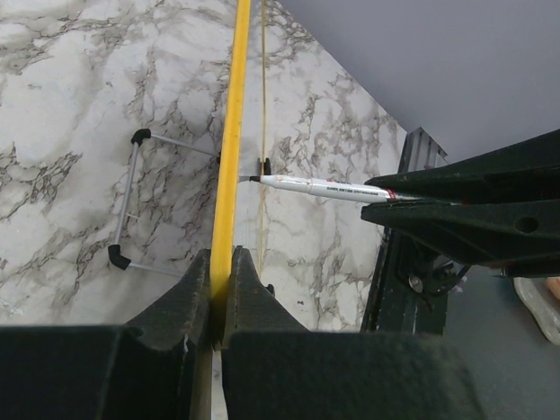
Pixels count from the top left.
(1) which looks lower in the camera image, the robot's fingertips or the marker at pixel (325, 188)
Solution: the robot's fingertips
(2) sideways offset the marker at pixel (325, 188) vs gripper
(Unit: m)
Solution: right 0.055 m
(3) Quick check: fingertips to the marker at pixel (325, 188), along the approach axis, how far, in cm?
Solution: 6.9 cm
